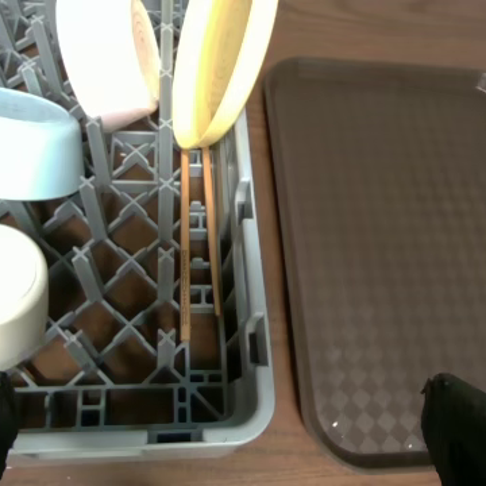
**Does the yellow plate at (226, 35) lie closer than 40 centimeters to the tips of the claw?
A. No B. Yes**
B. Yes

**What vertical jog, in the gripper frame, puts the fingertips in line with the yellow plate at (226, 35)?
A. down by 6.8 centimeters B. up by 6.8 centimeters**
B. up by 6.8 centimeters

